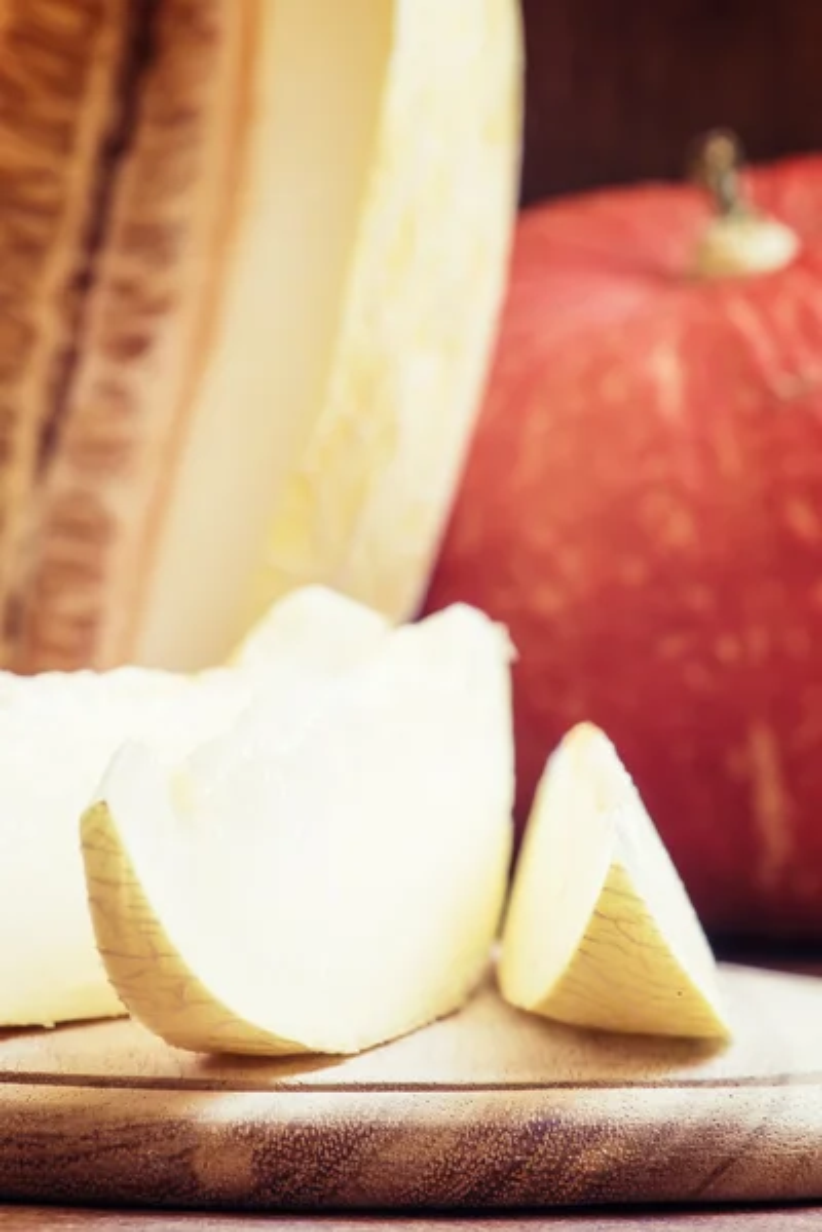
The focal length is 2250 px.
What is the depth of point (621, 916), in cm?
37.1
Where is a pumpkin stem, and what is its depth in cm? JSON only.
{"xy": [736, 216], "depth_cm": 58.4}
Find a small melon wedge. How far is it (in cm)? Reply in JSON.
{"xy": [317, 857], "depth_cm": 38.4}
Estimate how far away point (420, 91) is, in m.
0.49
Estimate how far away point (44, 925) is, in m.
0.39
